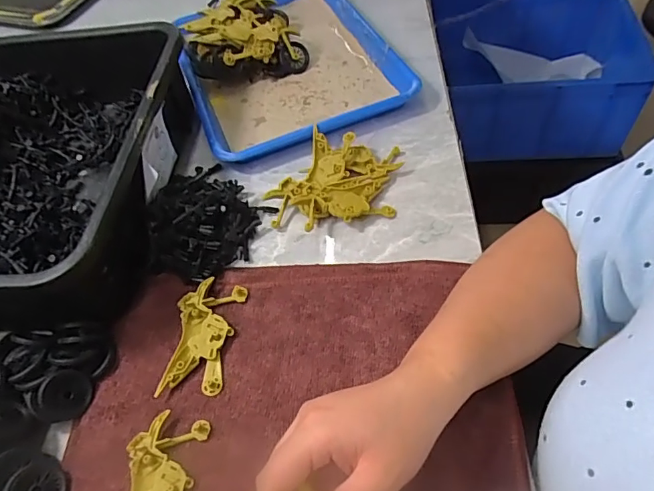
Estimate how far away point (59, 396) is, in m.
0.37
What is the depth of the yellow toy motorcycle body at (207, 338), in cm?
40.9
